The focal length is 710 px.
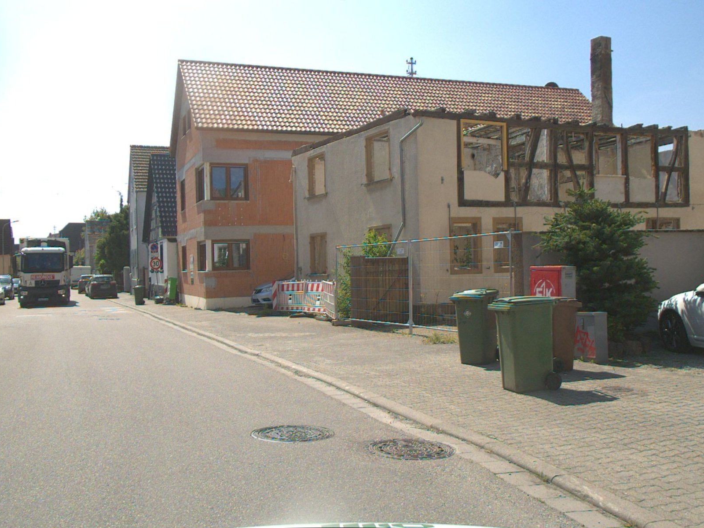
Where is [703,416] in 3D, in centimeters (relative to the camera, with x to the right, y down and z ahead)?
(329, 136, 671)

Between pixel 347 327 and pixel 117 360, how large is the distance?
6.96 metres

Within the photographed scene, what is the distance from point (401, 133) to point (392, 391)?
1152 cm

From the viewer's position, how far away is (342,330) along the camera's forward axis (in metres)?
17.3

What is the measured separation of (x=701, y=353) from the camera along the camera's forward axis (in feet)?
35.9

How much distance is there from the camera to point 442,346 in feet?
42.6

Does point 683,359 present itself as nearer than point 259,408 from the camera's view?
No

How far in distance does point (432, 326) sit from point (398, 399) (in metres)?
9.29

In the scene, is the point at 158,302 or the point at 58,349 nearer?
the point at 58,349

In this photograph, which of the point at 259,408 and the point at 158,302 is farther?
the point at 158,302

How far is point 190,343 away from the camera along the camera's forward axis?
51.6 feet

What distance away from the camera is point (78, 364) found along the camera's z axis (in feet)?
38.1

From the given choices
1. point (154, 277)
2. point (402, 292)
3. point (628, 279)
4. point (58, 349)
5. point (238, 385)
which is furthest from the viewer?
point (154, 277)

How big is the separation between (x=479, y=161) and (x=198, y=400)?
56.9ft

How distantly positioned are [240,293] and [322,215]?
6.96m

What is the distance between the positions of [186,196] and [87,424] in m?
27.1

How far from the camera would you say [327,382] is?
32.6 ft

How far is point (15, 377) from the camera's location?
1027 centimetres

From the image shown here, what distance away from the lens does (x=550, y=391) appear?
8218 millimetres

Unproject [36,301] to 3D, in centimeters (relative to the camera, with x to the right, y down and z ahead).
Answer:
(-1668, 189, 3732)

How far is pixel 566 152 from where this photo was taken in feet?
79.4

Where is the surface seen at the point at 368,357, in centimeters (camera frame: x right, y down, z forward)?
(28, 152, 1212)

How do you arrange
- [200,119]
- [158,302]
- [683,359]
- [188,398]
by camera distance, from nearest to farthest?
[188,398] < [683,359] < [200,119] < [158,302]
